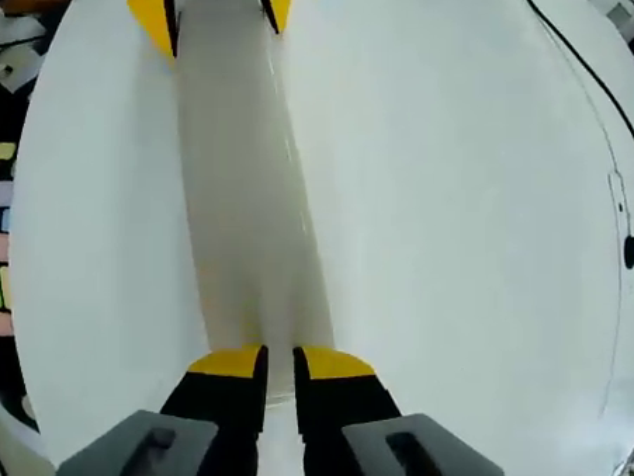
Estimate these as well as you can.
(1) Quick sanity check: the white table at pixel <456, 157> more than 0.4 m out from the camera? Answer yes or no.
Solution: No
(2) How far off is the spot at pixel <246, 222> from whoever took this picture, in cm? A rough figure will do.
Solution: 15
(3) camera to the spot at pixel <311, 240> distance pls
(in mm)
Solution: 155
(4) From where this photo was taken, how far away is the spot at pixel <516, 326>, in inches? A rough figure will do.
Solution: 7
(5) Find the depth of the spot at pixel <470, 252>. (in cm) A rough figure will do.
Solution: 17
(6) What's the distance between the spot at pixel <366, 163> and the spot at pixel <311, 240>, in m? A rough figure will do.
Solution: 0.05
